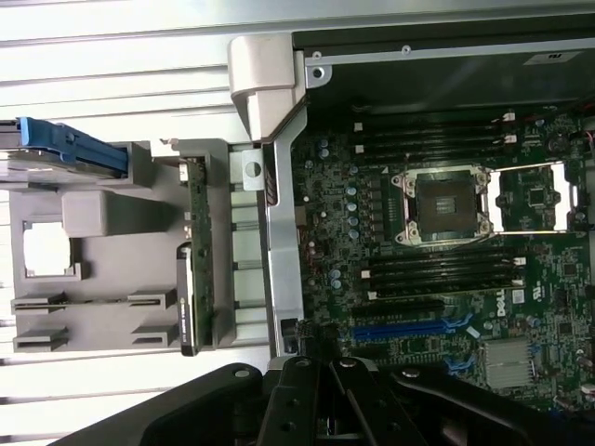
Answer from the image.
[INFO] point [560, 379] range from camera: 0.36 meters
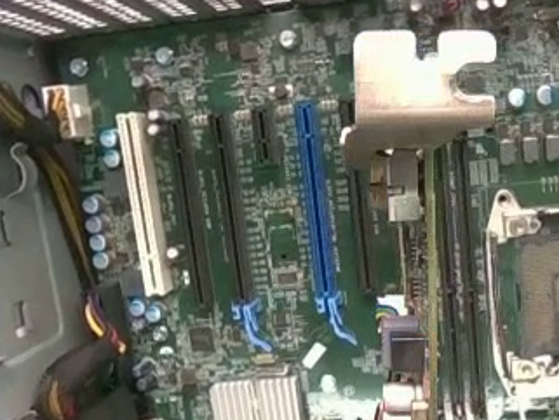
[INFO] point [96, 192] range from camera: 0.35 meters
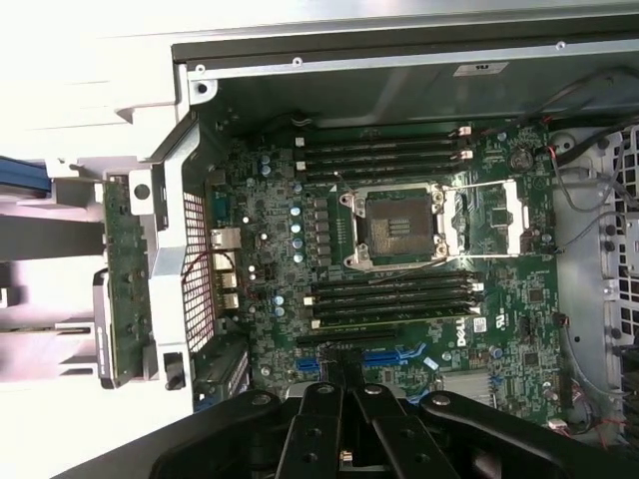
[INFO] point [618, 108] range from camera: 0.33 meters
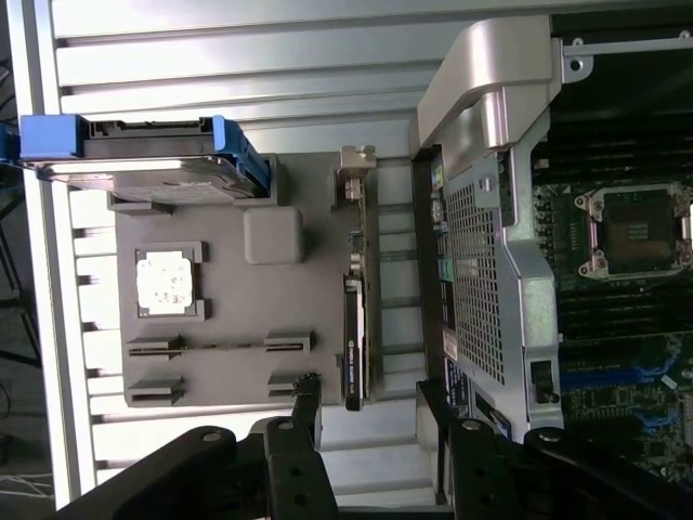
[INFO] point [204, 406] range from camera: 0.36 meters
